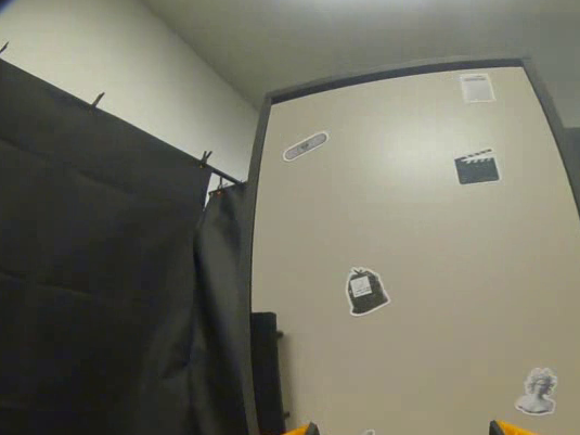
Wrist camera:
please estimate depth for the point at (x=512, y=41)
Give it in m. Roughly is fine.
about 1.57 metres
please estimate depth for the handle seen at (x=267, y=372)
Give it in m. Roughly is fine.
about 0.33 metres
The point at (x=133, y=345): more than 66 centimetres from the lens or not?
yes
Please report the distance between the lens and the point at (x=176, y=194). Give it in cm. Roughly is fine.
about 136 centimetres
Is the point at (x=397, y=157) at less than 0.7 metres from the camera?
yes
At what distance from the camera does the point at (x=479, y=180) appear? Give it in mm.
about 321 millimetres
